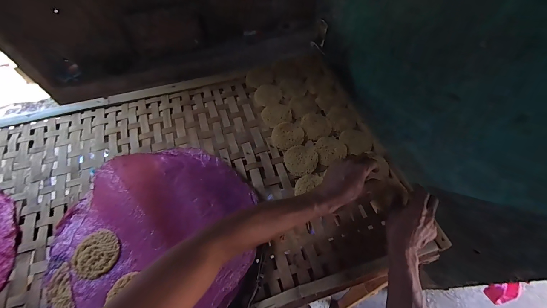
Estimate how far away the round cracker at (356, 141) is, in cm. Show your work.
Edge pixels: (339, 139), (372, 139)
Actual span: about 8.2 cm
Span in the image = 372 - 339 = 33 px
Focal length: about 250 px
Distance = focal length * actual span / span in the image = 250 * 8.2 / 33 = 62.1 cm
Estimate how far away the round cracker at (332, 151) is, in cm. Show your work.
Edge pixels: (315, 149), (347, 149)
Actual span: about 7.9 cm
Span in the image = 347 - 315 = 32 px
Distance = focal length * actual span / span in the image = 250 * 7.9 / 32 = 61.7 cm
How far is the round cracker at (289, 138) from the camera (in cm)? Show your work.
Edge pixels: (270, 137), (304, 136)
Actual span: about 8.6 cm
Span in the image = sqrt((304 - 270)^2 + (137 - 136)^2) = 34 px
Distance = focal length * actual span / span in the image = 250 * 8.6 / 34 = 63.2 cm
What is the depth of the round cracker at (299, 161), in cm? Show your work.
Edge pixels: (283, 160), (318, 160)
Actual span: about 8.4 cm
Span in the image = 318 - 283 = 35 px
Distance = focal length * actual span / span in the image = 250 * 8.4 / 35 = 60.0 cm
